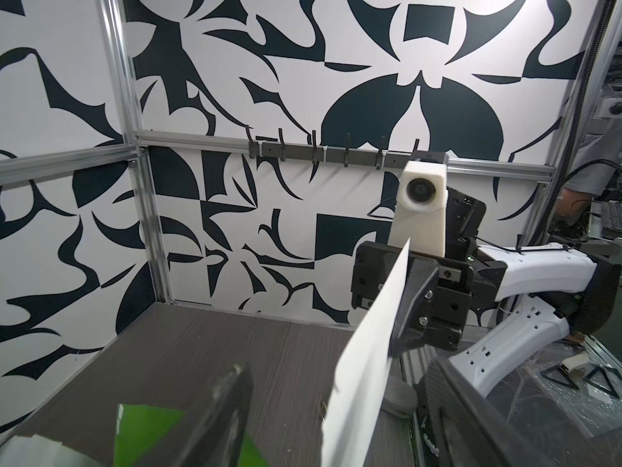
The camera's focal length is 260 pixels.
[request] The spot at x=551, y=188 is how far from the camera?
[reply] About 54.9 centimeters.
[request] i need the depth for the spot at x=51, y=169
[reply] The camera is 53.1 centimeters from the spot at x=51, y=169.
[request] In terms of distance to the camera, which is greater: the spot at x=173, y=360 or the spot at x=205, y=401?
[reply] The spot at x=173, y=360 is further away.
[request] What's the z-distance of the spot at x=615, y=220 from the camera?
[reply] The spot at x=615, y=220 sits about 52.6 centimeters away.
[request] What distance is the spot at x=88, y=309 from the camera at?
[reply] Depth: 67.1 centimeters.
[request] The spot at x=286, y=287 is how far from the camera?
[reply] 81.8 centimeters, roughly.
